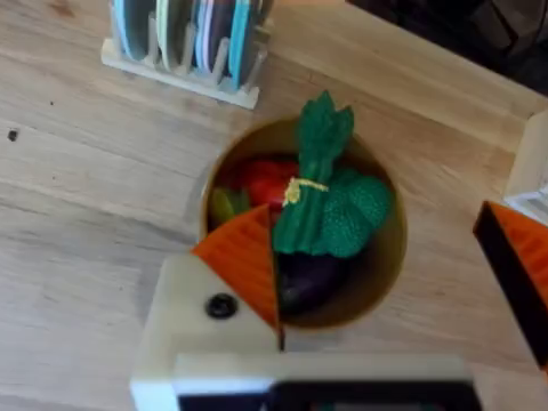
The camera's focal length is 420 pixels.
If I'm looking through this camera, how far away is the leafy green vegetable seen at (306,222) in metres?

0.269 metres

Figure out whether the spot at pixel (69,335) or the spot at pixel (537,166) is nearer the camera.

the spot at pixel (69,335)

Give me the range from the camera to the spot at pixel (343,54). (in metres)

0.421 metres

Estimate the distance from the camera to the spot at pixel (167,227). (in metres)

0.331 metres

